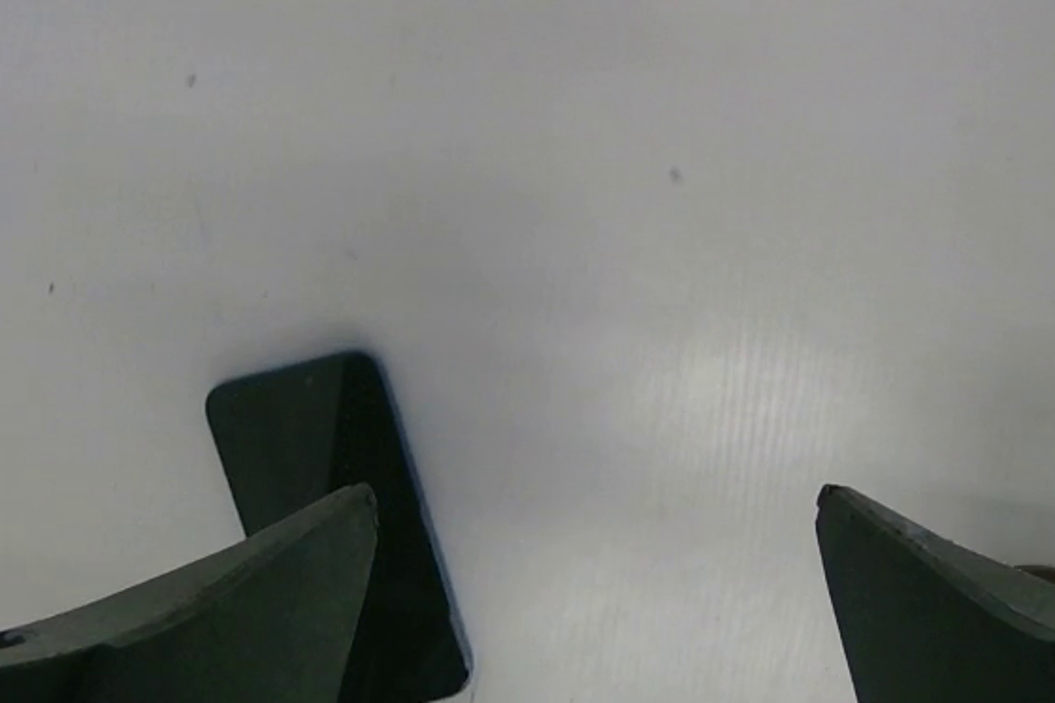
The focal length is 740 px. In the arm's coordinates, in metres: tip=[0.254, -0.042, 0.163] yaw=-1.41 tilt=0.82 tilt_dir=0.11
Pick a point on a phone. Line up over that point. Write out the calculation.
Phone: at (308, 430)
Going straight down, the gripper lands at: (581, 433)
Error right in the image ≈ -0.106 m
Error up in the image ≈ 0.003 m
Image right, in the arm's axes = (cos(yaw), sin(yaw)) = (cos(-1.41), sin(-1.41)) = (0.160, -0.987)
Image up, in the arm's axes = (-sin(yaw), cos(yaw)) = (0.987, 0.160)
Move = error right × image right + error up × image up = -0.106 × (0.160, -0.987) + 0.003 × (0.987, 0.160) = (-0.014, 0.105) m
New position = tip + move = (0.254, -0.042) + (-0.014, 0.105) = (0.240, 0.063) m
Distance to move = √((-0.014)² + 0.105²) = 0.106 m
Lined up before moving (within 0.02 m)? 0.106 ≥ 0.02, so no
